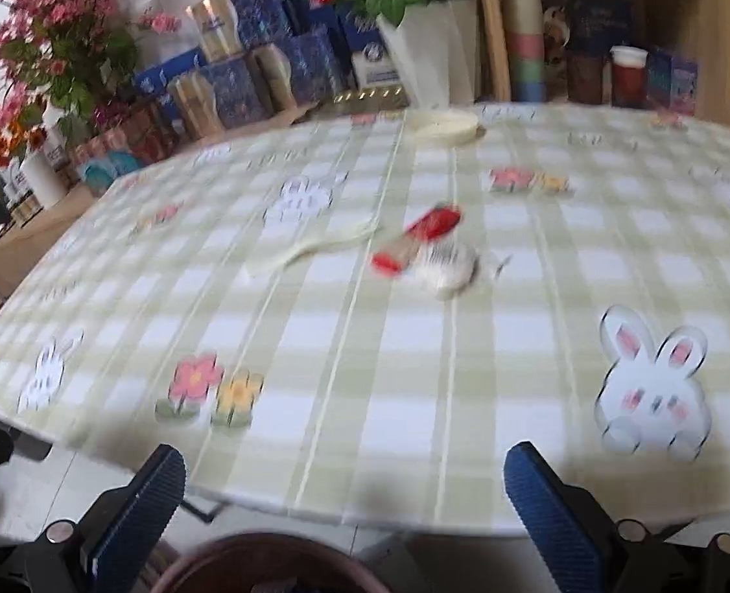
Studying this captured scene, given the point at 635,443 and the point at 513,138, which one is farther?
the point at 513,138

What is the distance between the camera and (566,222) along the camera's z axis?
285mm

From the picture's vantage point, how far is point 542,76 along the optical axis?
547 millimetres

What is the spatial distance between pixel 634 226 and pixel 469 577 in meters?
0.544

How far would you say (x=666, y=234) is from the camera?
25.4cm

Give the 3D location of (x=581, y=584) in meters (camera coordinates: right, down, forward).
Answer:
(0.046, 0.057, 0.057)

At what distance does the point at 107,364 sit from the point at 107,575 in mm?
272

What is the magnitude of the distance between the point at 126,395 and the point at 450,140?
0.402 meters

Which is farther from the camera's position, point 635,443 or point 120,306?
point 120,306

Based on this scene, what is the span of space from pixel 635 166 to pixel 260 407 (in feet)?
1.385

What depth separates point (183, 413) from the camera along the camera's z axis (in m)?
0.224

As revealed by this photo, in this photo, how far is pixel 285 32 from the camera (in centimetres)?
69.4

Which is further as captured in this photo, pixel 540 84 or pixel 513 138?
pixel 540 84

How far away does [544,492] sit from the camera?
82 millimetres

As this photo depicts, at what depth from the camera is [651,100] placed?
547 millimetres

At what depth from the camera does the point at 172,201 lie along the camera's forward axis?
497 mm

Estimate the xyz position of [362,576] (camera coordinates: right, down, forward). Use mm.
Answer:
(1, 221, 261)

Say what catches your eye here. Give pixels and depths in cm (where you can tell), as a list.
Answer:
- red wrapper (421, 234): 29.0 cm
- shallow white lid (443, 127)
- counter (411, 376): 21.2 cm
- pale plastic fork (310, 250): 32.2 cm
